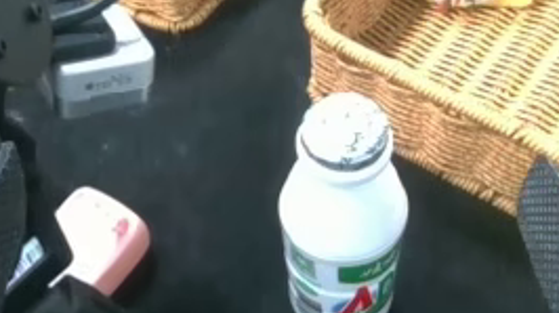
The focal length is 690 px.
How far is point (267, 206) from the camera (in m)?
0.389
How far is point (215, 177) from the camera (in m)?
0.404
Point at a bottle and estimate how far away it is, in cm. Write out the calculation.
Location: (343, 198)
Opposite edges: (280, 216), (406, 216)
Span in pixels = 406 − 280 = 126 px
Actual span ≈ 4.9 cm
Depth = focal length × actual span ÷ span in pixels = 690 × 4.9 ÷ 126 = 26.8 cm
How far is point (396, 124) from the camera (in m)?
0.376
